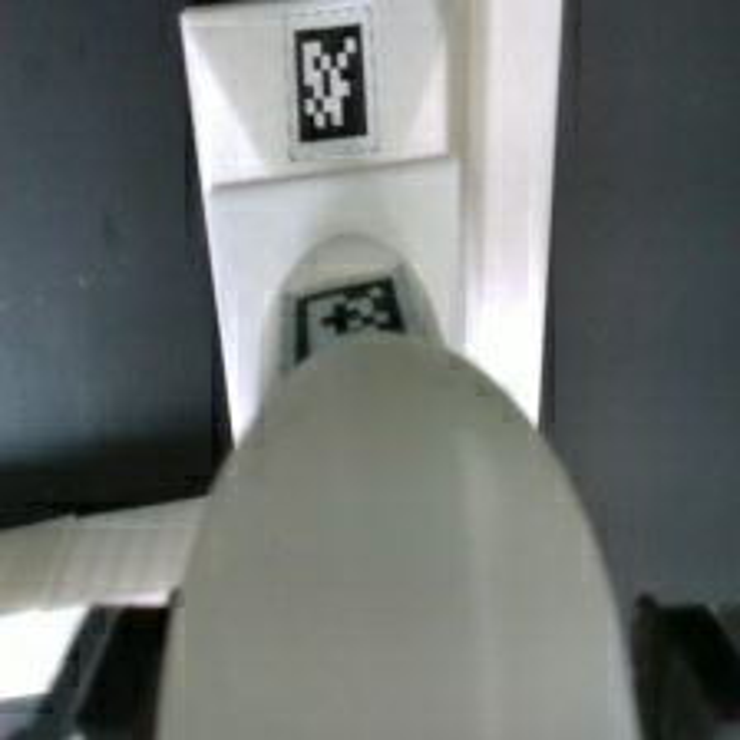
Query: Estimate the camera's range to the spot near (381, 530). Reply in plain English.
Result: In this image, the depth of the spot near (381, 530) is roughly 8.0 cm.
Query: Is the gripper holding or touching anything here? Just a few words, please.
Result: Unclear; a rounded pale shape blocks the view
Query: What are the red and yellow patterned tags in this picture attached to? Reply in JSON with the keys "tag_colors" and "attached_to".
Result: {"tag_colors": "black and white, not red and yellow", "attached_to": "pale surfaces"}
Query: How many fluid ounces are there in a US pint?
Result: There are 16 US fluid ounces in a US pint.
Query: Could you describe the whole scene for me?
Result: A large, smooth, rounded pale shape fills the lower middle of the view, in front of a white structure that carries black-and-white patterned tags. Dark grey surfaces lie on both sides, with a pale strip at the lower left and blurry dark parts in the bottom corners.
